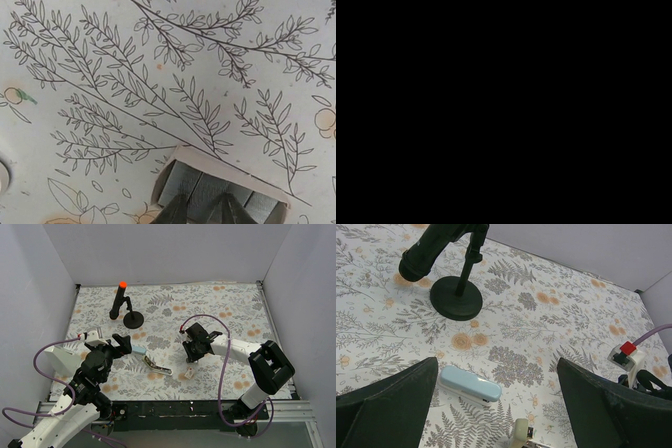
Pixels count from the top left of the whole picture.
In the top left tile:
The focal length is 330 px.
How much space is there between your fingertips and the staples at column 205, row 184?
0.009 m
